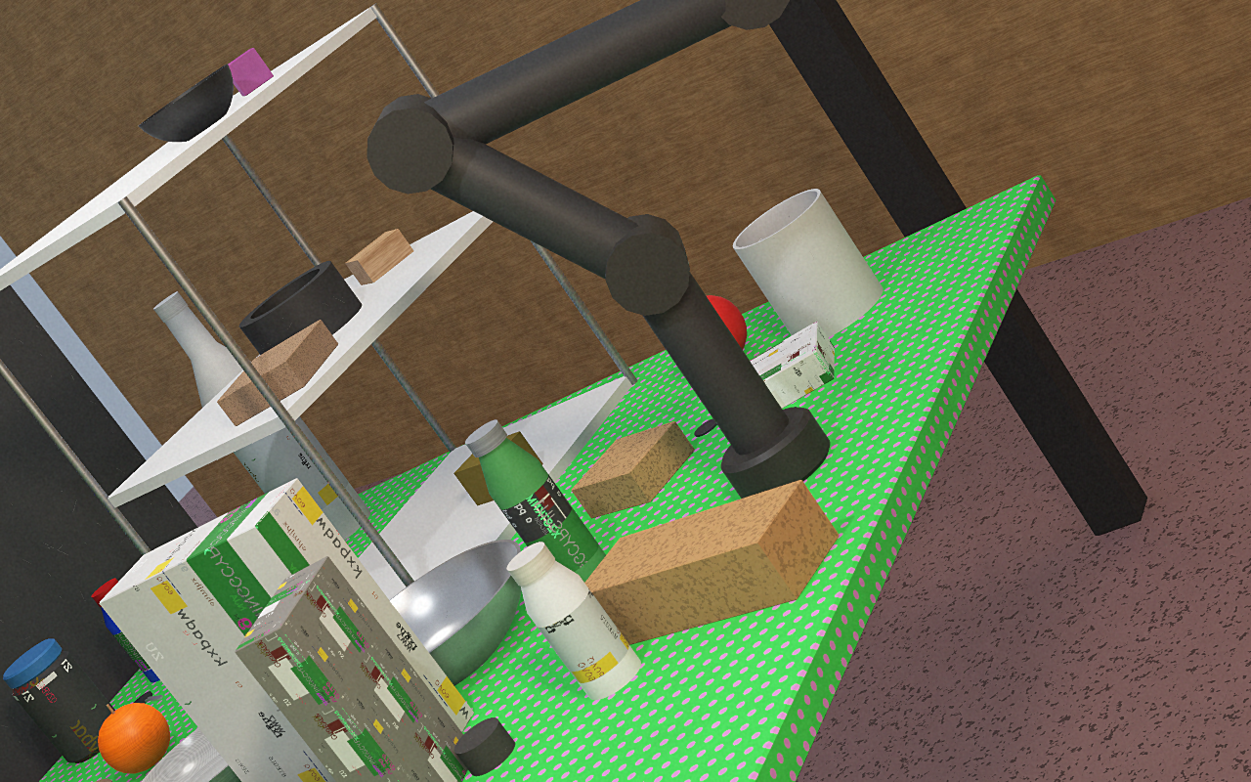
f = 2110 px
What's the camera's distance to the cylinder at column 485, row 747? (in m)
Answer:
1.41
Give me the depth of the box at column 633, row 470. (in m)
Answer:
1.69
Distance from camera: which is greater, point column 834, row 260 or point column 559, row 668?
Answer:
point column 834, row 260
From where this photo was taken, how far away is point column 724, row 465? (in m)
Answer:
1.55
Between point column 33, row 100 and point column 647, row 300, which is nearer the lens?
Answer:
point column 647, row 300
Tell me the distance from the viewpoint to point column 493, row 638. (in m)
Answer:
1.58
Tell me the distance between point column 559, row 668 and point column 33, row 100. (in m)
Answer:
5.02
Between the box at column 633, row 470 and the cylinder at column 485, row 747, how far is it? (in m)
Answer:
0.34
